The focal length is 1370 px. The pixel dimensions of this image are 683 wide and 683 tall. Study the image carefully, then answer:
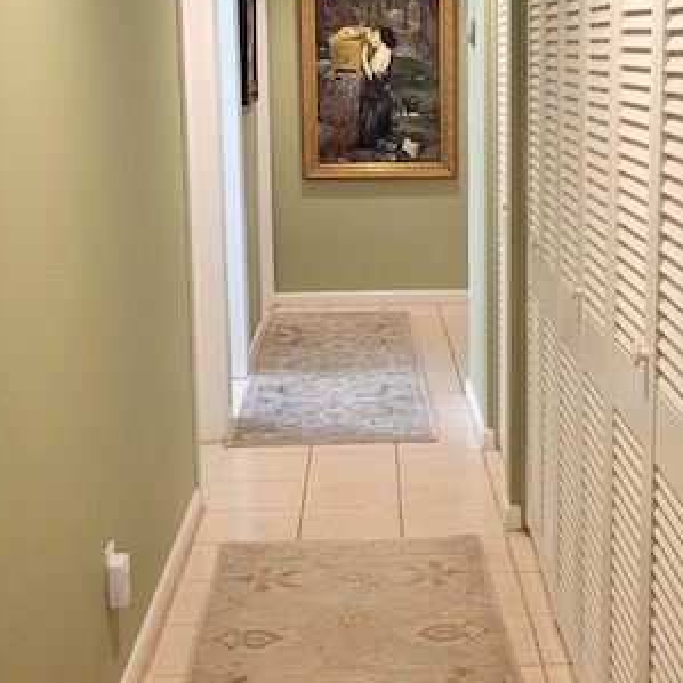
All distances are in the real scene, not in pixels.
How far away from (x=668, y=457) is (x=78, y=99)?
1.37 metres

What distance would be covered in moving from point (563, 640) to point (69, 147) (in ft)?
5.65

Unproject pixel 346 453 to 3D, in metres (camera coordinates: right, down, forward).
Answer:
(0.02, 0.42, 5.13)

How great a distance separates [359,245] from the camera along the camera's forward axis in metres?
8.04

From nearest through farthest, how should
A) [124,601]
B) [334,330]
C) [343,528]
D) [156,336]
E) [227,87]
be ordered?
1. [124,601]
2. [156,336]
3. [343,528]
4. [227,87]
5. [334,330]

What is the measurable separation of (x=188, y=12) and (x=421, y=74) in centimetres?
300

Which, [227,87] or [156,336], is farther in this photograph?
[227,87]

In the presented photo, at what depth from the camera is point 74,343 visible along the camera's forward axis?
2677 millimetres

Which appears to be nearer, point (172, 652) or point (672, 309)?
point (672, 309)

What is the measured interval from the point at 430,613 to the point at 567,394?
80 cm

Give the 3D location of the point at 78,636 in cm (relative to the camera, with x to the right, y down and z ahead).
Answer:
(-51, 57, 271)

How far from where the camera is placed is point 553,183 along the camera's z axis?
3.36m

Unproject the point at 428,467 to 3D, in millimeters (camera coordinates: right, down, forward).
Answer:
(314, 452, 4934)

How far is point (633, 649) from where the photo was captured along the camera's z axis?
243cm

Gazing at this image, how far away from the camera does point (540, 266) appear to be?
3.70 m

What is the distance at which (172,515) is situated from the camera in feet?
12.9

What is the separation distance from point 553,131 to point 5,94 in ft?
5.07

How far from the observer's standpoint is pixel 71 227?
266 cm

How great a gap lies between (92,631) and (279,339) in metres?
4.39

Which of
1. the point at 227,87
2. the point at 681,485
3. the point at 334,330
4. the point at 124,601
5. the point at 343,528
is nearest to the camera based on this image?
the point at 681,485

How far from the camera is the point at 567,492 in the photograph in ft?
10.7

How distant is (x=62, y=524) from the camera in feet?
8.41
